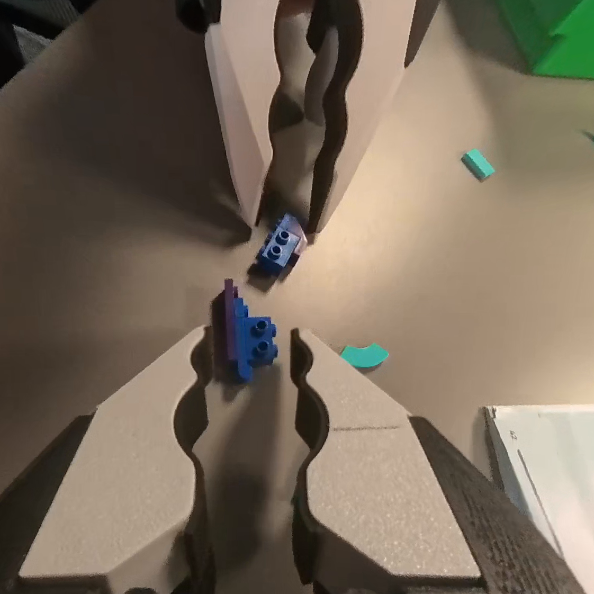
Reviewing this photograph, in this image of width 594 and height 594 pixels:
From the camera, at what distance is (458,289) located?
0.20 m

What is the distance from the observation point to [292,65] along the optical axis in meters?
0.24

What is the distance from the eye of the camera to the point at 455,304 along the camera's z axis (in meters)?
0.20

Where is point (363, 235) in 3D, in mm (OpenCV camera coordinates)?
(28, -24, 200)

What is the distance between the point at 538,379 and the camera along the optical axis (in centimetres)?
19.2

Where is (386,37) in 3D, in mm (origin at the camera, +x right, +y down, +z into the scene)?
(30, -87, 171)

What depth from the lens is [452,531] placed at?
67 millimetres

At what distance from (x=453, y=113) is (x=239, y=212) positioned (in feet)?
0.47

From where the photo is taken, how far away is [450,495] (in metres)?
0.07

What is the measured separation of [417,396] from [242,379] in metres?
0.07

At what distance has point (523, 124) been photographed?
0.896 ft

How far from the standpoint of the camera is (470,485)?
7.7 cm

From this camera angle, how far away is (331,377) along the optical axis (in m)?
0.11

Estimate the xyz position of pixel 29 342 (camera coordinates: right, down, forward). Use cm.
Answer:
(-8.9, 1.6, 13.3)
